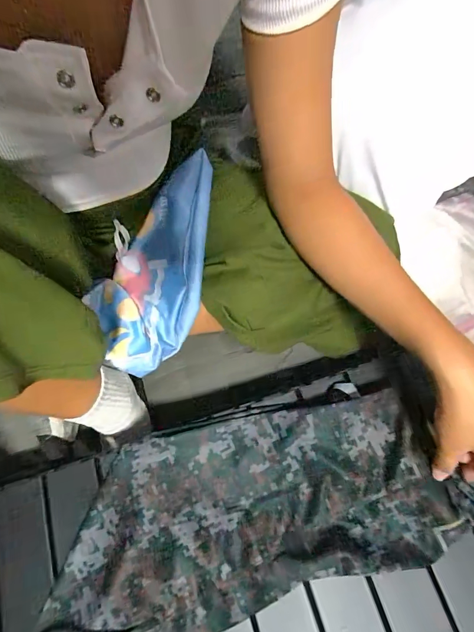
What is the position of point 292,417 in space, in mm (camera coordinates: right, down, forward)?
(58, 107, 372)

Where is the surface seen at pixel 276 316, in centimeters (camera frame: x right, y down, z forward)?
(4.5, 0.0, 40.7)

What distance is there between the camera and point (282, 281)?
0.391 m

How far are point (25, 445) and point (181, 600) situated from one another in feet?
0.953

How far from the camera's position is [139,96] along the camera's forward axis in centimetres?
22.3

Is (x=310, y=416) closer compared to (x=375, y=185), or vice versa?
(x=310, y=416)

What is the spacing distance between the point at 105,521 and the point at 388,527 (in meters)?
0.282

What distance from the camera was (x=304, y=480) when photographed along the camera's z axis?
1.202 feet

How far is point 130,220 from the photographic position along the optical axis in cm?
42.9

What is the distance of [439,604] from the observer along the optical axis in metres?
0.337

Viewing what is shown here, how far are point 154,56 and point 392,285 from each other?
0.812ft

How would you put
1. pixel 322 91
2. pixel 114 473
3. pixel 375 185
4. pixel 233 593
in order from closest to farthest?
pixel 322 91
pixel 233 593
pixel 114 473
pixel 375 185

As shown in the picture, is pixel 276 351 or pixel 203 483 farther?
pixel 276 351

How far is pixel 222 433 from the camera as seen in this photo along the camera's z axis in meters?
0.384

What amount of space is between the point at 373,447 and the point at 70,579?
328 mm

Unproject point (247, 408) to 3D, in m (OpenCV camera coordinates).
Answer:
(0.012, 0.105, 0.400)

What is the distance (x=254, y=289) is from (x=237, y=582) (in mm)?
289

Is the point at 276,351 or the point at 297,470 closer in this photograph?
the point at 297,470

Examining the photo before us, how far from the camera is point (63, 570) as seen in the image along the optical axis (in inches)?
13.75

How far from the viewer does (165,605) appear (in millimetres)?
332

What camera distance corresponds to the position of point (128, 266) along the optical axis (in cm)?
47.3

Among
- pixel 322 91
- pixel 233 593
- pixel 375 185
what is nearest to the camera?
pixel 322 91

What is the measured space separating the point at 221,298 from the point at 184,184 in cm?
14.4
